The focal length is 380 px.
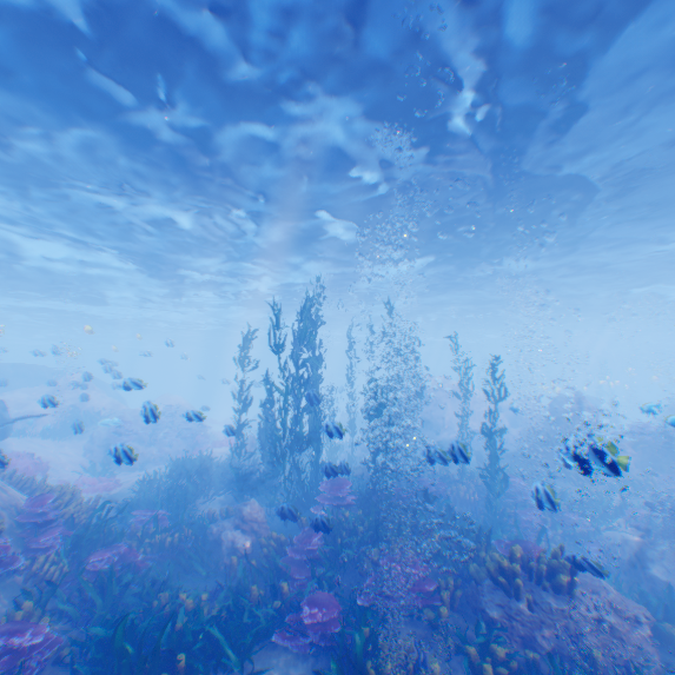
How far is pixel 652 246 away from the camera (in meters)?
21.9

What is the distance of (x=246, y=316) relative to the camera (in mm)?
43567

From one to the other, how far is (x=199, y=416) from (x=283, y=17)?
910cm

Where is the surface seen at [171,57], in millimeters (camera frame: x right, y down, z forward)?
(-3946, -6614, 8958)

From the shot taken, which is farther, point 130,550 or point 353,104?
point 353,104

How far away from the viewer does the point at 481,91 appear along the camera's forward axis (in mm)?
10273

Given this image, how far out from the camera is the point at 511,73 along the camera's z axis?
9726 mm

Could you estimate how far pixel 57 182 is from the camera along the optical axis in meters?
14.3

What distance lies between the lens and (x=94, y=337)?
64.1 meters

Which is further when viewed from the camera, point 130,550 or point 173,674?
point 130,550

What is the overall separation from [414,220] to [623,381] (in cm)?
5706

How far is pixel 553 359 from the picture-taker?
5934 cm

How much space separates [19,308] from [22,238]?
25.0 metres

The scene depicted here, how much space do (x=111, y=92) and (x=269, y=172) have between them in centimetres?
527

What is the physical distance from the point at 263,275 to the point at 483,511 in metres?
20.1

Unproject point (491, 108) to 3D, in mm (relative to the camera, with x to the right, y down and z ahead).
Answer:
(4282, -6373, 10926)

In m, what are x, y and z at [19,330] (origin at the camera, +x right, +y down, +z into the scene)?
(-48.29, -1.04, 55.23)

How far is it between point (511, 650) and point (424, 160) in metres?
13.4

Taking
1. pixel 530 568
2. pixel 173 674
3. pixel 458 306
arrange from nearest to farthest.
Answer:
1. pixel 173 674
2. pixel 530 568
3. pixel 458 306

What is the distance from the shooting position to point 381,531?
9376 mm

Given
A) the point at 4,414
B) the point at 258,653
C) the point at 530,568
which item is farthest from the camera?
the point at 4,414

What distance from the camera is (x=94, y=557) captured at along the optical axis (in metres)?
8.33

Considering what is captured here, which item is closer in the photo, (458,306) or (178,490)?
(178,490)
